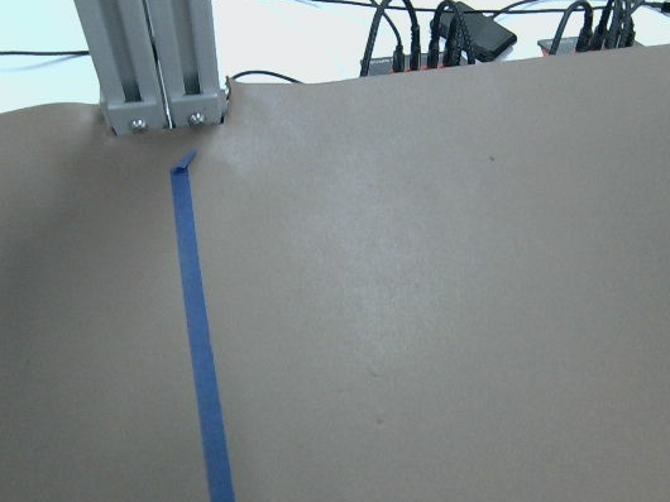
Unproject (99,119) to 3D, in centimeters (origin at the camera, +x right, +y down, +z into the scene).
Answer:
(-13.9, -7.7, 34.1)

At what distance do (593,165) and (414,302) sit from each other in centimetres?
15.5

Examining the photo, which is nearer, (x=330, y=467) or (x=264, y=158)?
(x=330, y=467)

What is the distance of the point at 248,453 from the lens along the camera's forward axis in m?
0.257

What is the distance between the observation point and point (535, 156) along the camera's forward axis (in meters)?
0.361

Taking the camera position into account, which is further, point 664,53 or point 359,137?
point 664,53

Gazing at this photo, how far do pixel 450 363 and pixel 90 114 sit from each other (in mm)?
248

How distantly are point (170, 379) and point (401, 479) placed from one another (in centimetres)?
11.3

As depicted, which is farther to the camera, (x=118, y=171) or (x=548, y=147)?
(x=548, y=147)

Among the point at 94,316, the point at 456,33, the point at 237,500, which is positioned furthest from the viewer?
the point at 456,33

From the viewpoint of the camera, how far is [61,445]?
0.823ft

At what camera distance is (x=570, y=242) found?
331 mm

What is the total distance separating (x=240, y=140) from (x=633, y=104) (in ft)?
0.862

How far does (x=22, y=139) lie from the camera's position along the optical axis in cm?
33.0

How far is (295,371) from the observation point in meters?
0.277

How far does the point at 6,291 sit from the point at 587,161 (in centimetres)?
33.5

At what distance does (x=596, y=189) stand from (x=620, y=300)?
0.074m

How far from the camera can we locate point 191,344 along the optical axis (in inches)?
11.00

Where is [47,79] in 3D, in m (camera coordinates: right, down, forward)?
(-0.250, -0.150, 0.503)

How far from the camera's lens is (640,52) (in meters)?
0.422

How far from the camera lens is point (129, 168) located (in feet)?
1.072

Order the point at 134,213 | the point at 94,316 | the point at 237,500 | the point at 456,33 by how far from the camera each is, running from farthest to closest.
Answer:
the point at 456,33, the point at 134,213, the point at 94,316, the point at 237,500

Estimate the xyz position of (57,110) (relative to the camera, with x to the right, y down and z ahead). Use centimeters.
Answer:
(-16.3, -8.3, 34.1)
